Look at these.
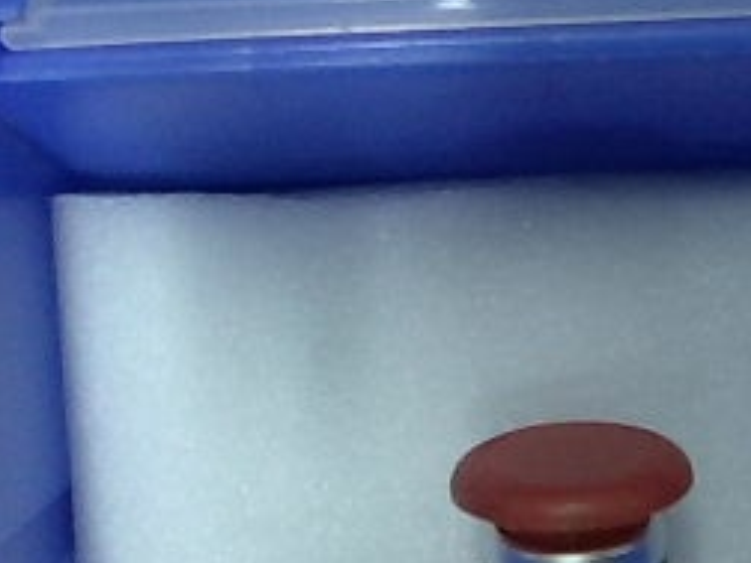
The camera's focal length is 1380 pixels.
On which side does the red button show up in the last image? Right
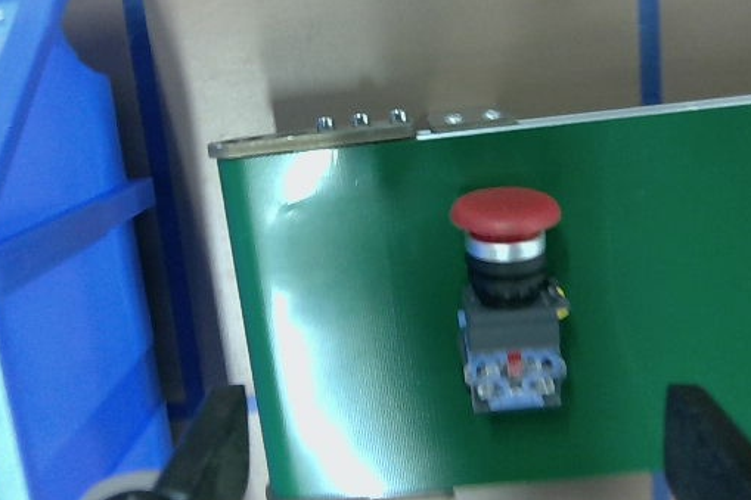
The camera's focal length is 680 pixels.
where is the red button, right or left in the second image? Right
